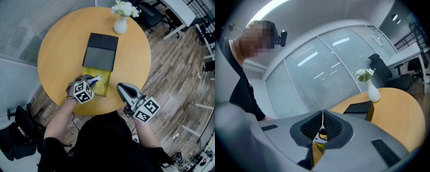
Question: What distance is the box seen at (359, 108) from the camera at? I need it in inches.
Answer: About 11.6 inches from the camera.

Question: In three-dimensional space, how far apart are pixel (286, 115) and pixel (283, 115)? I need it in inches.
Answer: About 3.4 inches.

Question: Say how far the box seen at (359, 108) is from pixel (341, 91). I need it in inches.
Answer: I get 24.5 inches.

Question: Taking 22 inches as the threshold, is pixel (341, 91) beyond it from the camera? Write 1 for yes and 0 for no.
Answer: 1

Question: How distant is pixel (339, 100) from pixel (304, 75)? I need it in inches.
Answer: Somewhere around 33.2 inches.

